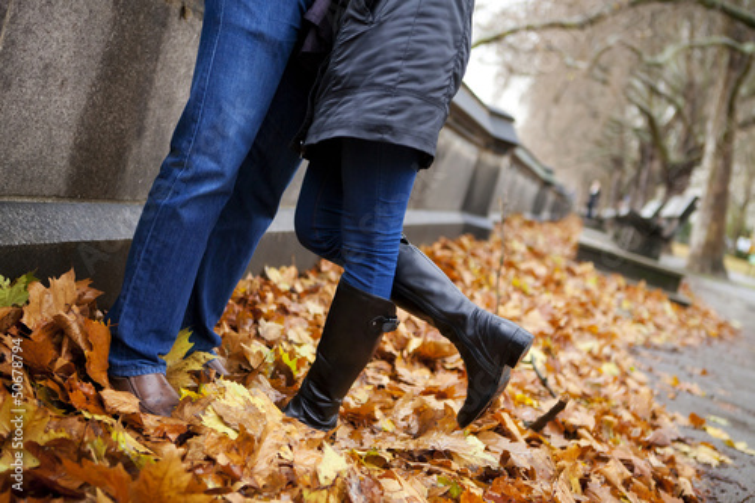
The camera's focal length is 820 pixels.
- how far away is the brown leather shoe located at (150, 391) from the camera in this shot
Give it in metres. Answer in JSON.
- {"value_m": 1.67}
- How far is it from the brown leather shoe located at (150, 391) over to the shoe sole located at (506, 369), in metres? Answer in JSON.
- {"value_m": 0.79}
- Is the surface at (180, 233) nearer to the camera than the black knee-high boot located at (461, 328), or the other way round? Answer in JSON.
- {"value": "surface at (180, 233)"}
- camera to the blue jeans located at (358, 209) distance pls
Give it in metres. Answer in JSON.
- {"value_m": 1.71}
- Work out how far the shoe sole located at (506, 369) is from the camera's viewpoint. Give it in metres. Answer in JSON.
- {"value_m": 1.89}
